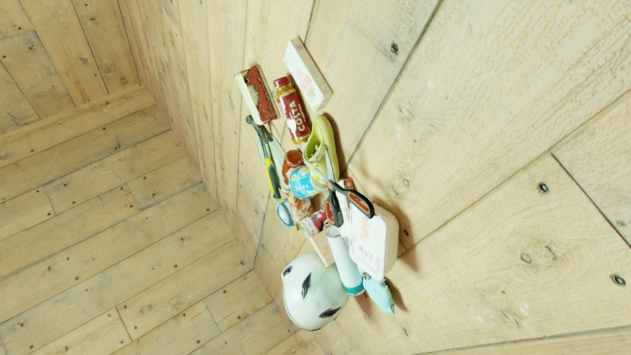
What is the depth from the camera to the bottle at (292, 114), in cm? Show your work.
Opposite edges: (278, 78), (304, 142)
True size across the line of sight: about 18.0 cm
Apparent size = sqrt((304 - 278)^2 + (142 - 78)^2) = 69 px
Focal length: about 450 px
Distance = focal length * true size / apparent size = 450 * 18.0 / 69 = 117.4 cm
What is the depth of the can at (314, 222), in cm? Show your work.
Opposite edges: (300, 230), (326, 215)
True size across the line of sight: about 8.2 cm
Apparent size = sqrt((326 - 300)^2 + (230 - 215)^2) = 30 px
Distance = focal length * true size / apparent size = 450 * 8.2 / 30 = 123.0 cm
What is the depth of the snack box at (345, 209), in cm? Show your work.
Opposite edges: (347, 178), (343, 238)
True size across the line of sight: about 15.5 cm
Apparent size = sqrt((347 - 343)^2 + (238 - 178)^2) = 60 px
Distance = focal length * true size / apparent size = 450 * 15.5 / 60 = 116.2 cm
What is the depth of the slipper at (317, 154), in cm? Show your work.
Opposite edges: (321, 114), (331, 179)
True size across the line of sight: about 16.3 cm
Apparent size = sqrt((331 - 321)^2 + (179 - 114)^2) = 66 px
Distance = focal length * true size / apparent size = 450 * 16.3 / 66 = 111.1 cm
